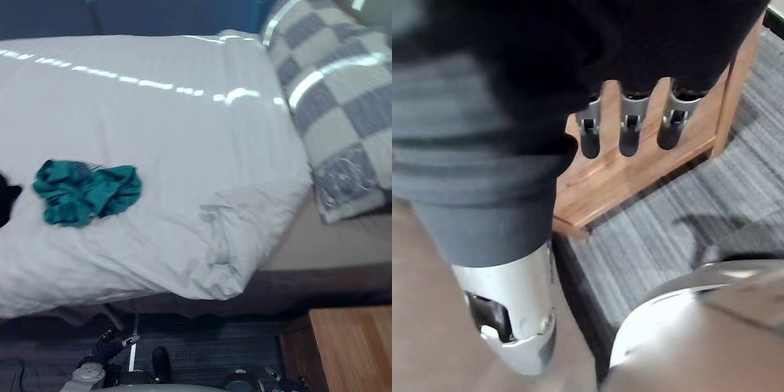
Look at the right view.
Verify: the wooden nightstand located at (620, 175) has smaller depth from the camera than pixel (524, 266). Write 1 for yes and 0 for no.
0
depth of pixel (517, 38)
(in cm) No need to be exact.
Approximately 4cm
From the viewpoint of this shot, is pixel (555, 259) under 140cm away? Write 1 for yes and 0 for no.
1
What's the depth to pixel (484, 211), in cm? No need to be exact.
Approximately 7cm
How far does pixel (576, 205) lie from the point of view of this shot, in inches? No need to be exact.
Approximately 19in
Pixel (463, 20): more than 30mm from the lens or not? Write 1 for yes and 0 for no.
1
